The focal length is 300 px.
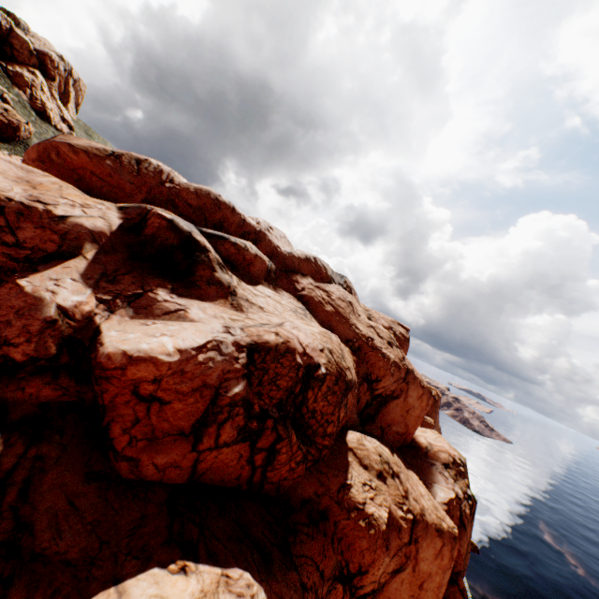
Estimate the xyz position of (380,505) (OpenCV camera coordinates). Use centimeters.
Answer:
(523, 1334, 1936)

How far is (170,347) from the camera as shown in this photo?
1431 centimetres

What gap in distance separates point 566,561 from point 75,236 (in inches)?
3535

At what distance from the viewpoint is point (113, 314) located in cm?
1645

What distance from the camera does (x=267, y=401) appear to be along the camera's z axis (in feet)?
53.5

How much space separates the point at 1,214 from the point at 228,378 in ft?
50.2

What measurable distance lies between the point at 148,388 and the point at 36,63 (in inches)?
3510

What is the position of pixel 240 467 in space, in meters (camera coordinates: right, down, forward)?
(-3.13, 8.85, 15.77)

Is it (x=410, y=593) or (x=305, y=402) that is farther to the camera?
(x=410, y=593)

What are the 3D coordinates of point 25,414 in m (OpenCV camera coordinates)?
(-11.58, 4.85, 12.66)

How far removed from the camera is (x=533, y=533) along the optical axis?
60844 millimetres

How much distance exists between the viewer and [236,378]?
52.8ft

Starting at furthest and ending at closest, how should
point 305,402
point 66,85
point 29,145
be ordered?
point 66,85 > point 29,145 > point 305,402

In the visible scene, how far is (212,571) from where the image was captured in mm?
11031

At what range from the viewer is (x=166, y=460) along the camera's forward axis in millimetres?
13883

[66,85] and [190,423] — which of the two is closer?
[190,423]

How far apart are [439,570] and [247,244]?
1188 inches

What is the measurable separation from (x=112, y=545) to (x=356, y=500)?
13448 millimetres

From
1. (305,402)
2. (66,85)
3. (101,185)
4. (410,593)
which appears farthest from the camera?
(66,85)

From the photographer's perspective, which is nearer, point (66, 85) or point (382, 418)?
point (382, 418)

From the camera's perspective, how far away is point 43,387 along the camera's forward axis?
13.1 metres

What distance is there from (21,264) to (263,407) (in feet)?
50.2

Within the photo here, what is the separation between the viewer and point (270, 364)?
56.6ft
